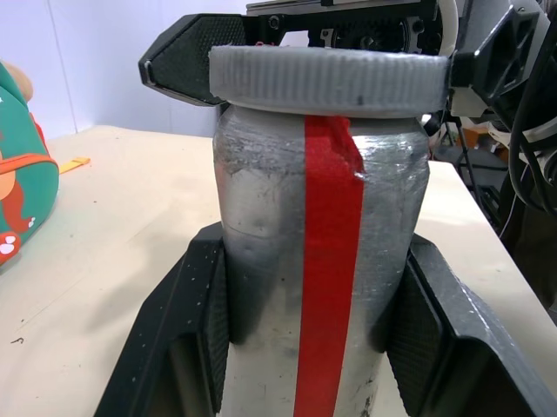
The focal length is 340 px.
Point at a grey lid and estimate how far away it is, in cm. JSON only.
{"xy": [273, 78], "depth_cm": 5.7}
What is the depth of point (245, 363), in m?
0.080
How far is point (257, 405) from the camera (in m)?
0.081
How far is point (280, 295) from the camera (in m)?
0.067
